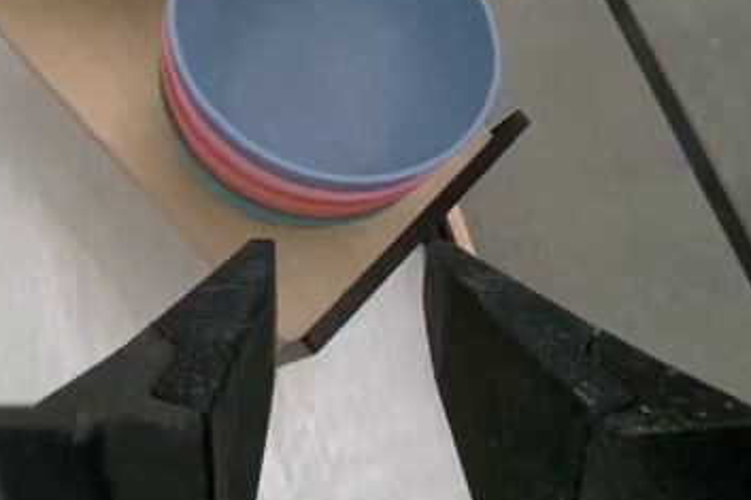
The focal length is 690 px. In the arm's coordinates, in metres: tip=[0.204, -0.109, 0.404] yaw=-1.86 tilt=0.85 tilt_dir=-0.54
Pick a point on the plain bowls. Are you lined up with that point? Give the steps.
Plain bowls: pixel (324, 45)
Spot straight below the gripper: (146, 434)
Offset right in the image ≈ 0.056 m
Offset up in the image ≈ 0.172 m
Image right, in the arm's axes = (cos(yaw), sin(yaw)) = (cos(-1.86), sin(-1.86)) = (-0.285, -0.958)
Image up, in the arm's axes = (-sin(yaw), cos(yaw)) = (0.958, -0.285)
Move = offset right · image right + offset up · image up = 0.056 · (-0.285, -0.958) + 0.172 · (0.958, -0.285) = (0.149, -0.103) m
New position = tip + move = (0.204, -0.109) + (0.149, -0.103) = (0.353, -0.212) m
Distance to move = √(0.149² + (-0.103)²) = 0.181 m
Lined up (within 0.02 m)? 0.181 ≥ 0.02, so no
